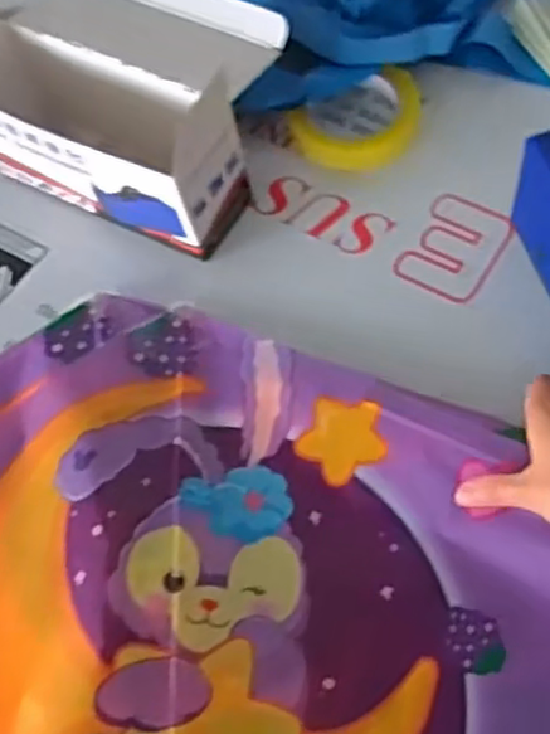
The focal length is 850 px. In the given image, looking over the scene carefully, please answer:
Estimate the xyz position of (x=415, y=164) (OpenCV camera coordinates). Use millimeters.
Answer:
(119, -170, 706)

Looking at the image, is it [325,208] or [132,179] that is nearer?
[132,179]

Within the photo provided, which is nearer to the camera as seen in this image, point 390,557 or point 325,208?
point 390,557

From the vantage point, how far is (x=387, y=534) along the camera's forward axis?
559mm

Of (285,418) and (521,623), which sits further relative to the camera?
(285,418)

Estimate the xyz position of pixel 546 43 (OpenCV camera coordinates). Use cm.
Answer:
(24.0, -28.6, 73.0)

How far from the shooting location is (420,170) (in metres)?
0.702

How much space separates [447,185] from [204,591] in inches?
14.71

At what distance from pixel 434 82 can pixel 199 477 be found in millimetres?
406

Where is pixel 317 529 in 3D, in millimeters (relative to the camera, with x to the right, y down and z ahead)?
(29, 108, 571)

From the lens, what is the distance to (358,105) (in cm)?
74.3

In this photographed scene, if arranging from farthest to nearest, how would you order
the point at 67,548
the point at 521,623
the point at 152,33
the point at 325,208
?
the point at 152,33
the point at 325,208
the point at 67,548
the point at 521,623

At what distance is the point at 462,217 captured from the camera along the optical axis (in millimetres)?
677

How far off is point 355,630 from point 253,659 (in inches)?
2.57

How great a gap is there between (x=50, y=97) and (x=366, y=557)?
45.7 cm

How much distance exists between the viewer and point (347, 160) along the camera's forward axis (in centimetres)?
72.4

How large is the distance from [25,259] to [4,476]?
19.3cm

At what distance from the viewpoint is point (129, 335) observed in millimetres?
653

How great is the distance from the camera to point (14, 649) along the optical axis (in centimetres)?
54.6

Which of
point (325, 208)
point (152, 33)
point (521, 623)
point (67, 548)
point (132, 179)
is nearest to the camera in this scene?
point (521, 623)

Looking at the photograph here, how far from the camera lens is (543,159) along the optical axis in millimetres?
572

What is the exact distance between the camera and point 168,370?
2.092ft

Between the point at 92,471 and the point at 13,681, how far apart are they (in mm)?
136
